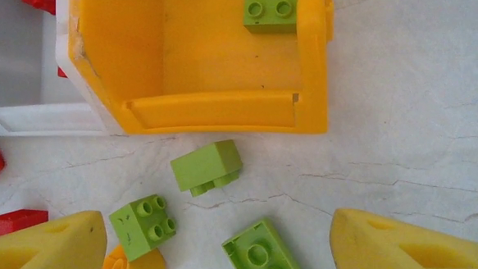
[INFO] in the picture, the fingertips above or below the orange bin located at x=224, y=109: Below
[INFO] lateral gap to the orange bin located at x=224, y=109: Right: 5 millimetres
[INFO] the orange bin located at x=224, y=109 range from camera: 169 millimetres
